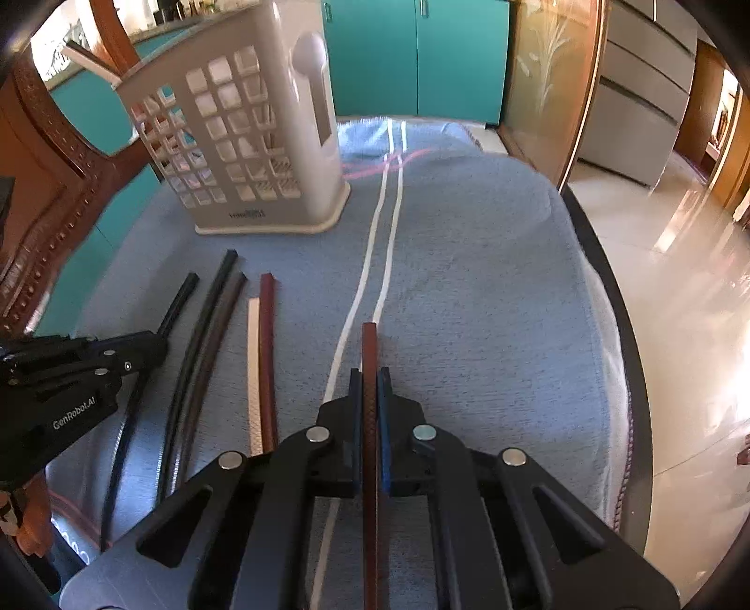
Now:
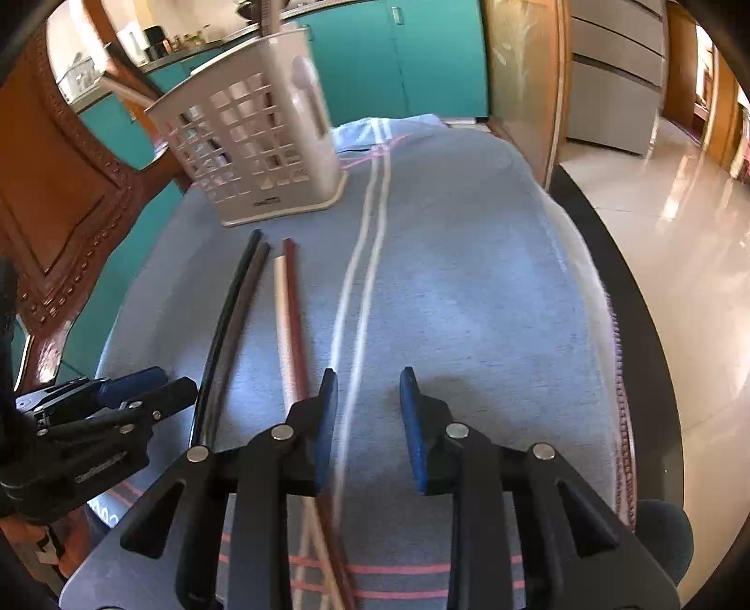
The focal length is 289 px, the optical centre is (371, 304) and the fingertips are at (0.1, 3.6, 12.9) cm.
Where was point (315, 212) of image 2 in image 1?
[306, 238]
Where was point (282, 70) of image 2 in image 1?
[282, 47]
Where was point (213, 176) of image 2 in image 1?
[186, 176]
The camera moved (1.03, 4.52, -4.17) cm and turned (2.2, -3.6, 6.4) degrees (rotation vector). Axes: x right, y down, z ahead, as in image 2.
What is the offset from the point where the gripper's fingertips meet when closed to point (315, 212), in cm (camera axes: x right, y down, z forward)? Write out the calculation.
In image 1: (306, 238)
Lens distortion: small
Corrected for the turn = (306, 238) rotated by (-2.2, 3.6, -6.4) degrees = (319, 257)
Parallax in y = 257 - 212 = 45 px
Pixels from centre = 257 - 304 = -47 px
Depth = (focal length * move down - pixels from centre * move ahead) / parallax = (289 * 4.52 - (-47) * (-4.17)) / 45 = (1306.28 - 195.99) / 45 = 1110.29 / 45 = 24.7 cm
Right of the camera: about -5.0 cm
Down from the camera: about -8.2 cm
Offset = (right, down, depth) - fingertips = (-5.0, -8.2, 24.7) - (0.1, 3.6, 12.9) = (-5.1, -11.8, 11.8) cm
If I closed now, would that point be between the fingertips? no
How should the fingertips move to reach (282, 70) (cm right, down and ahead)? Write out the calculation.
In image 1: (282, 47)
Lens distortion: too large to triangulate
Estimated depth: about 14.0 cm
Right of the camera: about -6.0 cm
Down from the camera: about -15.8 cm
Offset = (right, down, depth) - fingertips = (-6.0, -15.8, 14.0) - (0.1, 3.6, 12.9) = (-6.1, -19.4, 1.1) cm
If I closed now, would that point be between the fingertips? no
